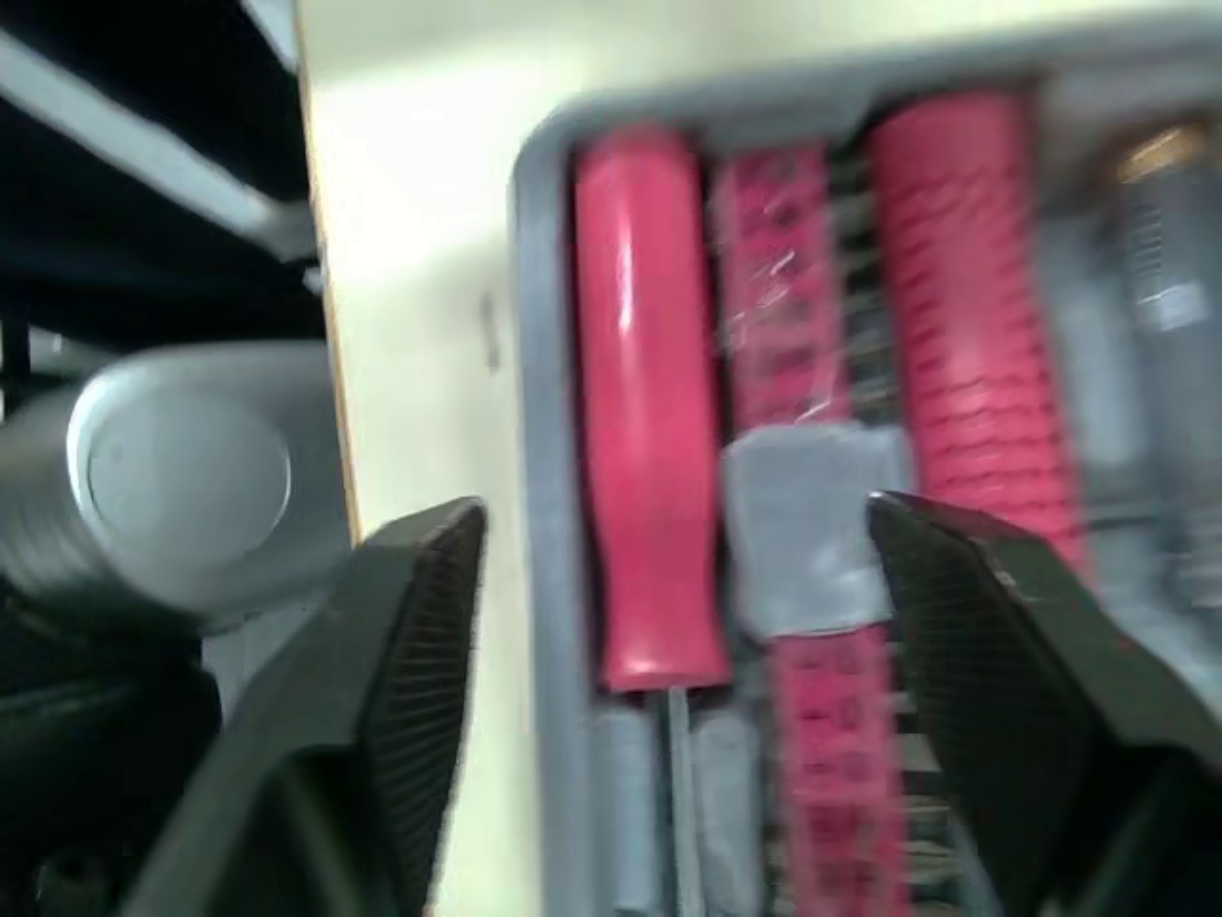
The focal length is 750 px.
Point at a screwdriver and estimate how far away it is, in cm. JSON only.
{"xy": [642, 285], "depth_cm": 11.6}
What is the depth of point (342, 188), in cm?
15.4
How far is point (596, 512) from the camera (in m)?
0.116
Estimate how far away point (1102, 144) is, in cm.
11.3
